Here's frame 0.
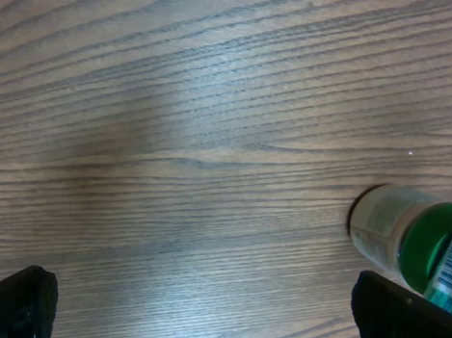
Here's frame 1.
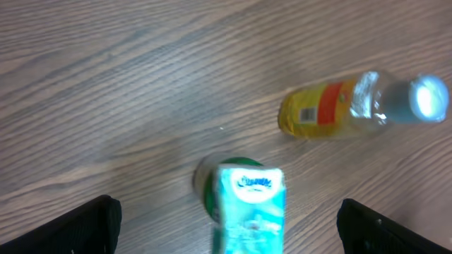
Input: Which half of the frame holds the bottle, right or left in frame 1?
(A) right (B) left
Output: A
